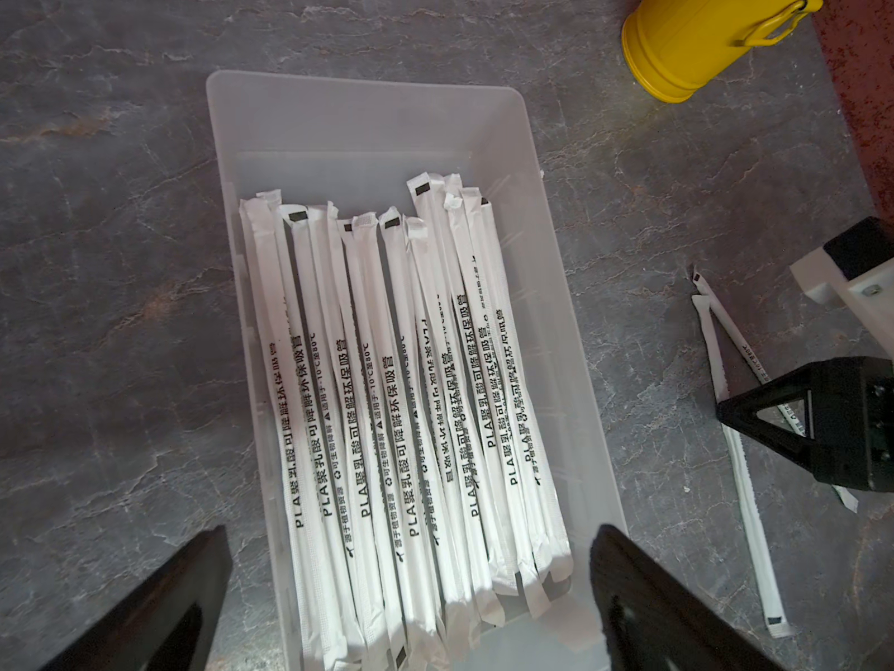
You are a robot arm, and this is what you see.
lateral delta fingertips to the yellow cup at pixel (684, 38)
Measure in centimeters. right: 23.0
Compute the depth of the storage box at pixel (334, 141) in camera coordinates. Measure in centimeters. Number only. 23.5
For the fingers to point straight at the storage box at pixel (334, 141), how much horizontal and vertical travel is needed in centimeters? left: 4.5 / up: 8.2
